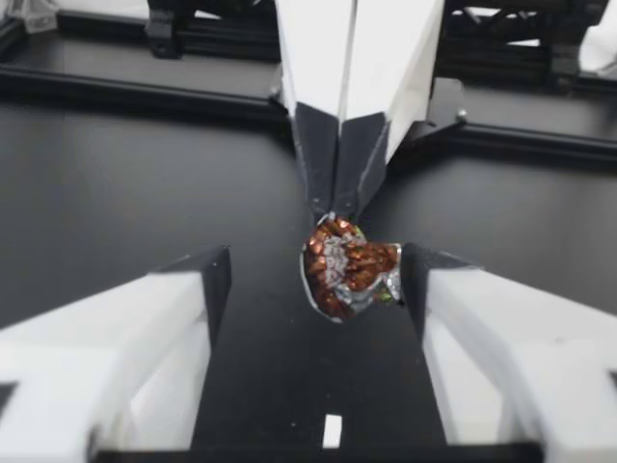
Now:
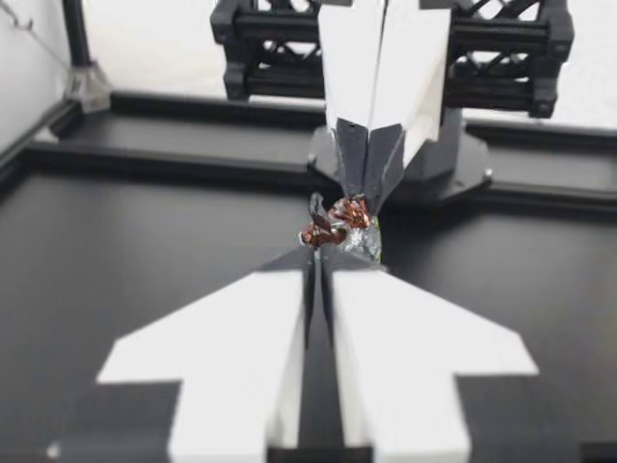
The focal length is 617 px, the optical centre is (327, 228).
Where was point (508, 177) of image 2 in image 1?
[485, 118]
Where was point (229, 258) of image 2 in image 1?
[184, 197]
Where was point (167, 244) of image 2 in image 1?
[116, 181]
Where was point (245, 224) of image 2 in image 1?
[202, 160]
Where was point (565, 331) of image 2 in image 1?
[536, 282]
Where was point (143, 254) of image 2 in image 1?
[89, 191]
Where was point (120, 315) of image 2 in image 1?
[61, 258]
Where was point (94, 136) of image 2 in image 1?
[40, 59]
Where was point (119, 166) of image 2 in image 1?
[65, 93]
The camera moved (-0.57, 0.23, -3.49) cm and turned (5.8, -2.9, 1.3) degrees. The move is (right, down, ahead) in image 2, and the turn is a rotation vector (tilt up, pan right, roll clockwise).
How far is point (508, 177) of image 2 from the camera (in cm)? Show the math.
Match in image 1: (485, 118)
Lens distortion: small
Without the rotation = (485, 118) rotated by (-5.8, 2.9, -1.3) degrees = (515, 177)
Shift in x = 515 - 508 = 7 px, too small to triangulate
Depth ≈ 68.7 cm
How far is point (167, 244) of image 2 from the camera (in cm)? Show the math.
Match in image 1: (116, 181)
Lens distortion: small
Without the rotation = (116, 181) rotated by (-5.8, 2.9, -1.3) degrees = (150, 248)
Shift in x = 150 - 167 = -17 px
Pixels from centre = 150 - 327 = -177 px
Depth = (focal length * move right - pixels from centre * move ahead) / shift = (617 * (-0.57) - (-177) * (-3.49)) / (-17) = (-351.69 - 617.73) / (-17) = -969.42 / (-17) = 57.0 cm
